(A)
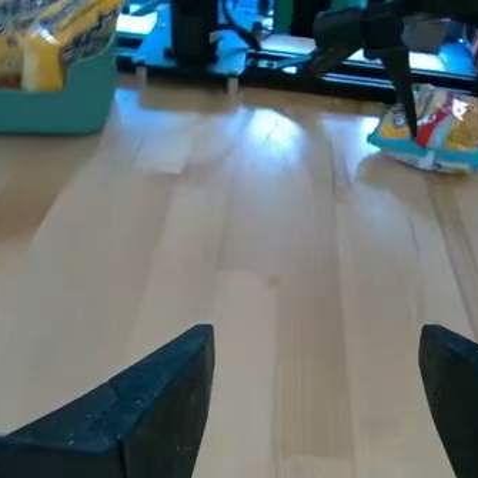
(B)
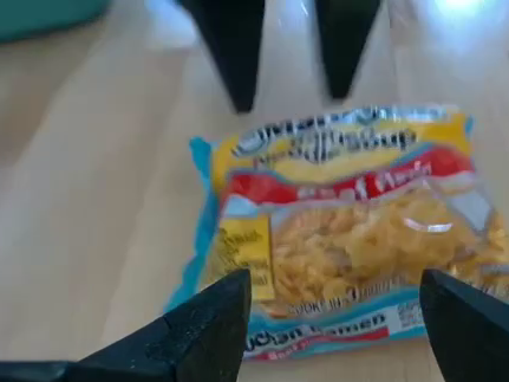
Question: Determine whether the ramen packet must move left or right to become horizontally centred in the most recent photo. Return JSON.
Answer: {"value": "left"}

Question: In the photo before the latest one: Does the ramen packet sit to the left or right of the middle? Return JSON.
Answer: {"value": "right"}

